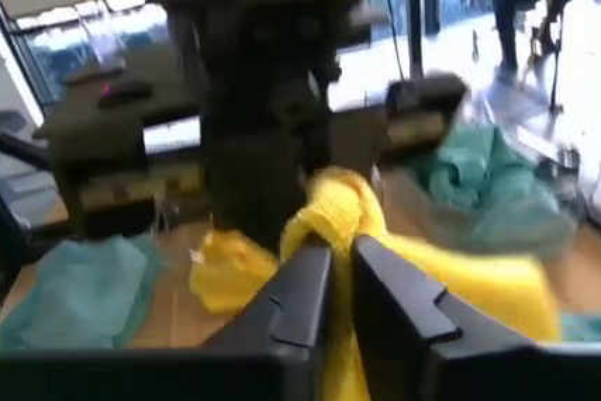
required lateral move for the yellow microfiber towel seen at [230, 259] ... Left
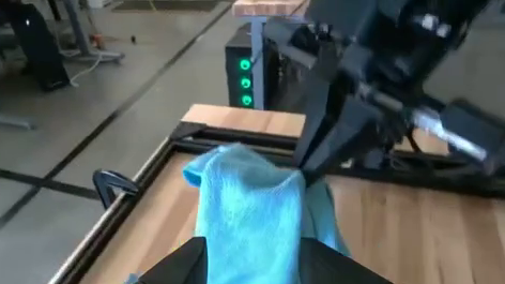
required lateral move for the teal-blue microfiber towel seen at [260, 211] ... Right
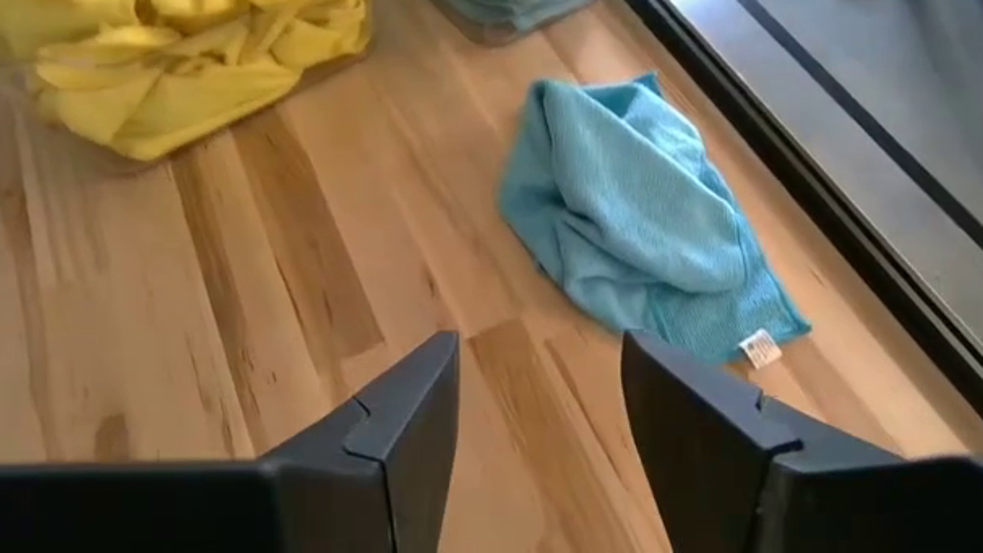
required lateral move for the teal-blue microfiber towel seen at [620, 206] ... Right
